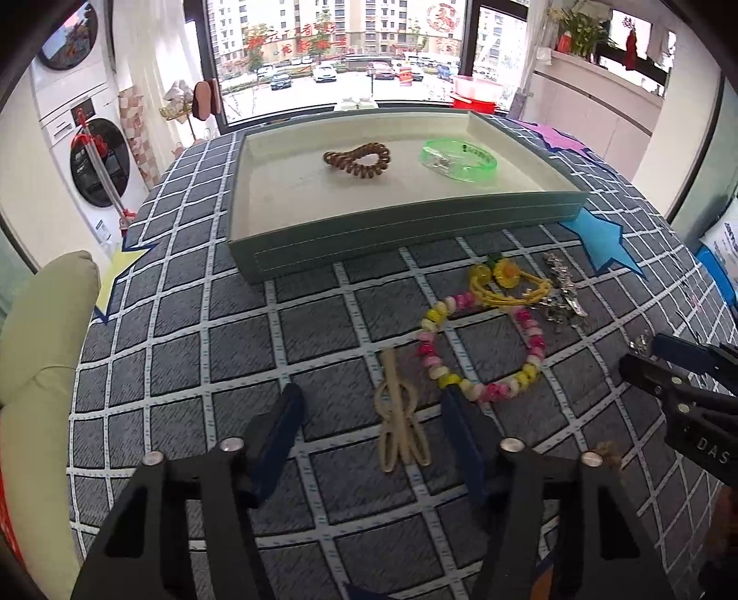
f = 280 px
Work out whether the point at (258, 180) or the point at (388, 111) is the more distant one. point at (388, 111)
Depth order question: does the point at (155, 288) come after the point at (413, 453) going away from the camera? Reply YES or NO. YES
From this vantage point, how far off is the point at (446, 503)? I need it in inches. 3.8
